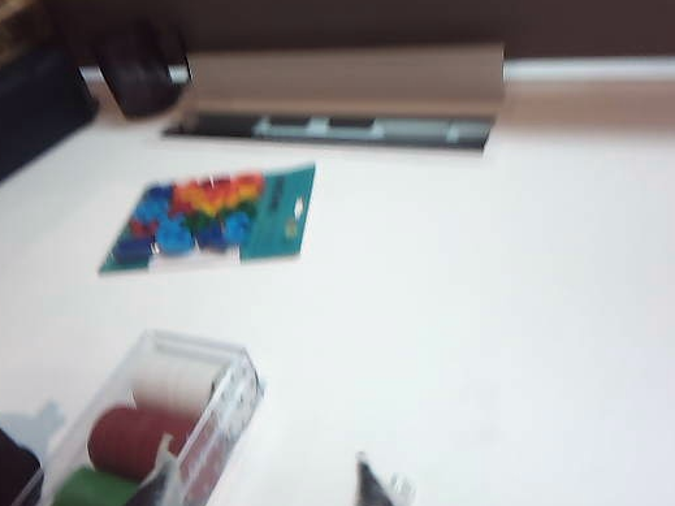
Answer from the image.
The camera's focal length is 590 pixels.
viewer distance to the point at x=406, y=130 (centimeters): 57.4
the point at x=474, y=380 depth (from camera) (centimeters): 34.6
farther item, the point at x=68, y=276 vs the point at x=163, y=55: point at x=163, y=55
